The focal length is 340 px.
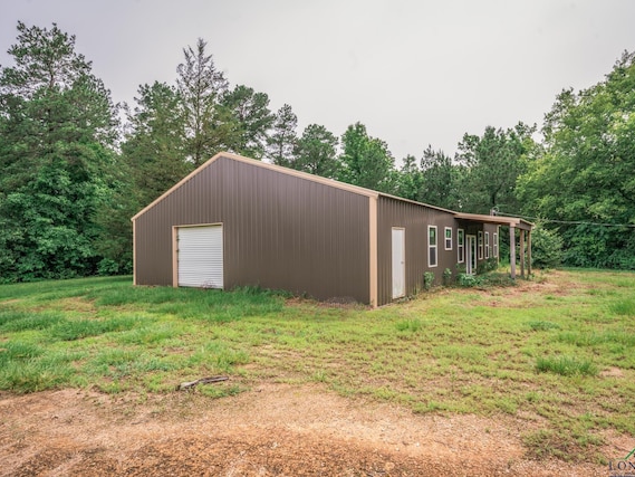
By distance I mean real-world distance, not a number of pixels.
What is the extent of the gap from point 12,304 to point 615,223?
85.7 feet

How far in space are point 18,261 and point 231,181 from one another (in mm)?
15512

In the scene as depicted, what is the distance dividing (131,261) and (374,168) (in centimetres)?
1626

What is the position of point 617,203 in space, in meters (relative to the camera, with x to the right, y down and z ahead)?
(16.04, -1.85, 17.85)

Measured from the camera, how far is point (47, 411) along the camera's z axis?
328 cm

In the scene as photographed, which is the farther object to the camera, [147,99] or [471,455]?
[147,99]

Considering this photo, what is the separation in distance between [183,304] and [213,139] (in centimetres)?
1285

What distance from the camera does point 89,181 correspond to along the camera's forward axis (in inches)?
808

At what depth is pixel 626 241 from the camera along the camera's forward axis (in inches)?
714

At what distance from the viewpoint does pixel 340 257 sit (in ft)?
27.4

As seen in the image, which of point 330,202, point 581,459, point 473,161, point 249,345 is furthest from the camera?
point 473,161

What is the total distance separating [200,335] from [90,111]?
20554mm

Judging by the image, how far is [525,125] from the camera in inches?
1181

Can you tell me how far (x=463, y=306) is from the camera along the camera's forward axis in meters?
8.03

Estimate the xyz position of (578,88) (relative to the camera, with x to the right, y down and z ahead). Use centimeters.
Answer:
(1679, -961, 2154)

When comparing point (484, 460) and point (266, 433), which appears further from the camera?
point (266, 433)

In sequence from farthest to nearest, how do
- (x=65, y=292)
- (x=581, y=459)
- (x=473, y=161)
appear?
(x=473, y=161) → (x=65, y=292) → (x=581, y=459)

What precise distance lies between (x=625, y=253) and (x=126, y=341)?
23.1 meters

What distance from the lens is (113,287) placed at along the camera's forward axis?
1188cm

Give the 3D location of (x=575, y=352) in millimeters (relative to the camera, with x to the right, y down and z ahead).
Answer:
(3494, 1542, 4544)

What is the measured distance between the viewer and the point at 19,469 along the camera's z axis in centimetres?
235

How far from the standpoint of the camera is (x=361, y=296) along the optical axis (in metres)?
8.05

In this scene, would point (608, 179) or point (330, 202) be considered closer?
point (330, 202)
